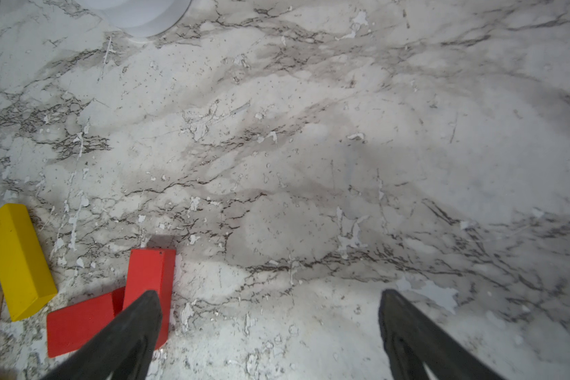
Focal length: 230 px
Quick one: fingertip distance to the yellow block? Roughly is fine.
220 millimetres in a straight line.
